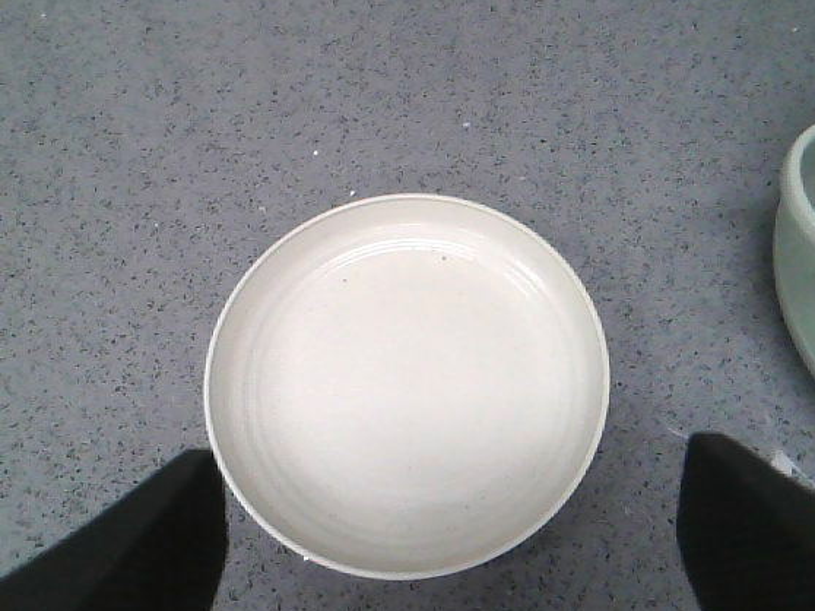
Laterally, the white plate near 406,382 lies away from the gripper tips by 1.7 cm left.
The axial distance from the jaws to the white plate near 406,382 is 22.8 cm.
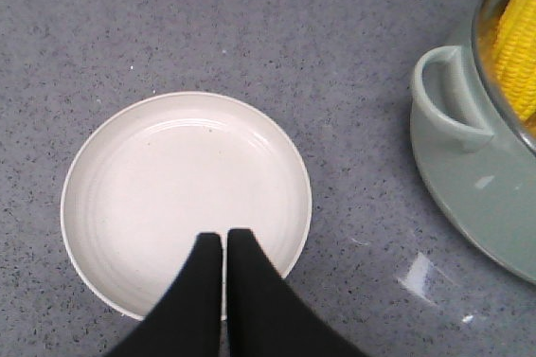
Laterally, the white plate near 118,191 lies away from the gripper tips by 7.9 cm left.
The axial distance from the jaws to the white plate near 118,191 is 24.8 cm.
